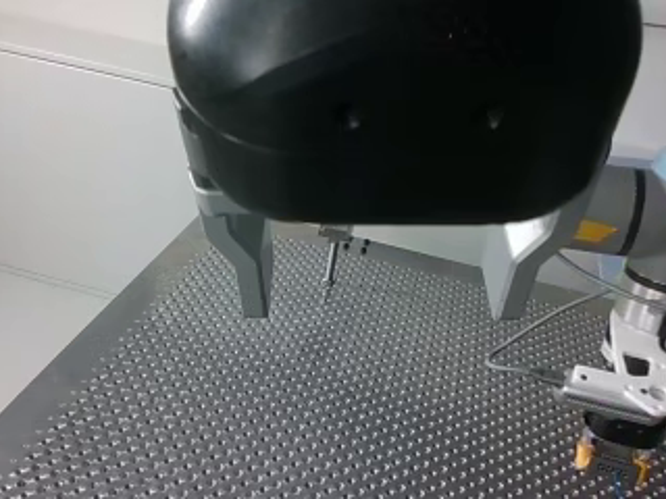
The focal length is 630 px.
Of the point at (612, 246) and the point at (32, 431), the shallower in depth is the point at (612, 246).
distance from the point at (32, 431) to the point at (17, 421) is roughly 2.2 centimetres
The camera sees the point at (502, 443) at a depth of 71.4 centimetres.
The 3D distance between the point at (612, 246) and the point at (26, 391) comes to 59.9 centimetres.
The distance from the camera to the point at (17, 421) is 63.8 centimetres.
From the lens, the point at (140, 473) is about 60.7 centimetres away.
The distance between the lens and the point at (26, 391) is 67.3 centimetres.
Measured from the camera, the point at (44, 337) is 177.3 centimetres away.
